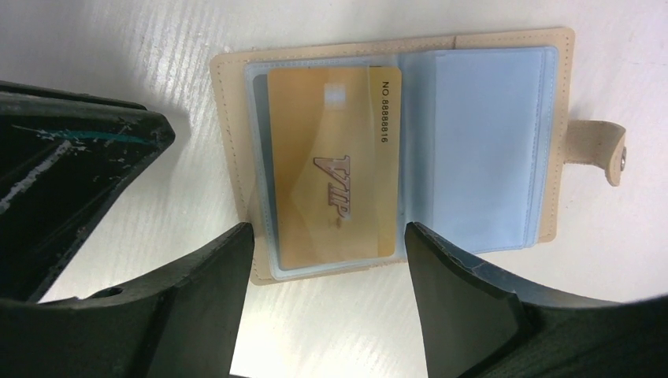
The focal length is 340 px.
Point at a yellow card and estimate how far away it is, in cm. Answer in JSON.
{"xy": [335, 104], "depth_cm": 13.7}
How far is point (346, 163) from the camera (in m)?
0.144
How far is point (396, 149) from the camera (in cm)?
14.7
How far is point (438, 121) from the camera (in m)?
0.146
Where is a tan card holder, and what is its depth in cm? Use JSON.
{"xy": [588, 141], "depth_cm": 16.7}
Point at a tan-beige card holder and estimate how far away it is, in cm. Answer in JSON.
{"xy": [332, 185], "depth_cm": 14.6}
